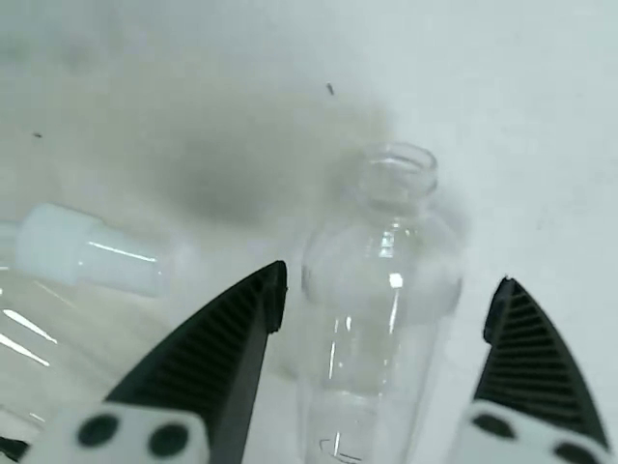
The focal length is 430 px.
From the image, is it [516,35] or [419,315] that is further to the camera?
[419,315]

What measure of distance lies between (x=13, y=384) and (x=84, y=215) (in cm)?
10.5

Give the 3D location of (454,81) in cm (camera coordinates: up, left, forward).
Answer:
(3.9, -3.6, 11.4)

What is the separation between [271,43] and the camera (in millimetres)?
115

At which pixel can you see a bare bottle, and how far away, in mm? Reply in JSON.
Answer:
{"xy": [382, 241], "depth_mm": 136}

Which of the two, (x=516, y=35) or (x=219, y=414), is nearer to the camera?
(x=219, y=414)

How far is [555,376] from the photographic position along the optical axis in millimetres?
86

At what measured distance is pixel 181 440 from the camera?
0.234ft

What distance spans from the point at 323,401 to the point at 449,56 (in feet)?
0.42

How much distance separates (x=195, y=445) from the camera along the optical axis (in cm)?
7.1

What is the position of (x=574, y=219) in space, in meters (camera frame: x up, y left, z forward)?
(0.004, -0.075, 0.128)

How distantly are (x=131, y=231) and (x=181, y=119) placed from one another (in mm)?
44

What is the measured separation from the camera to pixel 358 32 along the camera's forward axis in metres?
0.11

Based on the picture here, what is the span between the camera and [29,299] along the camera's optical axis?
0.17m

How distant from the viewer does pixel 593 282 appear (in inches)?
5.37

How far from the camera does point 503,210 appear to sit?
12.9 centimetres

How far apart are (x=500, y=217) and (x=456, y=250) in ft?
0.05
